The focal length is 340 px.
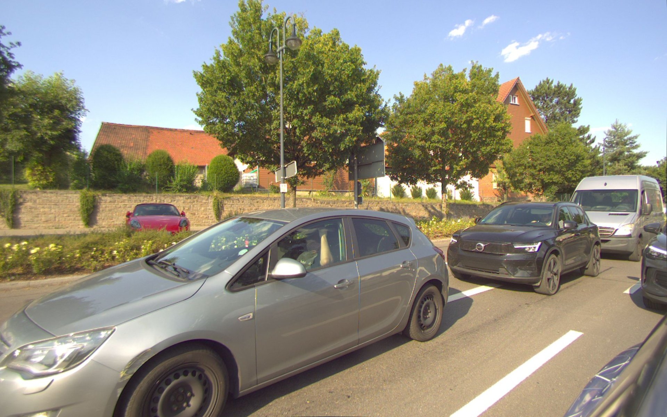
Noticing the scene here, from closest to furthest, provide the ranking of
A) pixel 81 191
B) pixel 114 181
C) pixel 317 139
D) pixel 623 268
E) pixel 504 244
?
pixel 504 244 → pixel 623 268 → pixel 317 139 → pixel 81 191 → pixel 114 181

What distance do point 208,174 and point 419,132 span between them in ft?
44.5

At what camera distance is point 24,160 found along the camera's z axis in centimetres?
2152

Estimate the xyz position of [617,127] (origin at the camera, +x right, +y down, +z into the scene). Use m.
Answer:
(35.67, -9.16, 42.62)

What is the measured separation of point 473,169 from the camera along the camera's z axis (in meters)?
20.4

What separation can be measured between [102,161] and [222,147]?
10.5 m

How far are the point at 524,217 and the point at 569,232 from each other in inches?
58.3

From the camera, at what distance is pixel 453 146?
19035 mm

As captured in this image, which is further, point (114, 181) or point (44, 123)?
point (114, 181)

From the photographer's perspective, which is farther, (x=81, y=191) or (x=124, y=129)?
(x=124, y=129)

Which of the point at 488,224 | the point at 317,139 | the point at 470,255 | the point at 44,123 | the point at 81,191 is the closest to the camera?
the point at 470,255

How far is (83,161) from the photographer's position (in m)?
19.8

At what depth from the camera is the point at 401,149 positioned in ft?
60.2

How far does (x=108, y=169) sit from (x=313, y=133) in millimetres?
14626

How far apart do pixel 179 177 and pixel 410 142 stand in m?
14.0

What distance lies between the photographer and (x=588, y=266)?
762 centimetres

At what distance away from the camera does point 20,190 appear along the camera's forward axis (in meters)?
17.4

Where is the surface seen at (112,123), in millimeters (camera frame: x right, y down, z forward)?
(-25067, -8987, 39848)

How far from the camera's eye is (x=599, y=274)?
25.0ft

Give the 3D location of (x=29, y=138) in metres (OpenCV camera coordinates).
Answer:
(-14.44, -3.05, 16.64)

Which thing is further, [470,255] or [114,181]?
[114,181]

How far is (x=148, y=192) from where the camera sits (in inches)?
823

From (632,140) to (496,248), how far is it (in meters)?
49.3
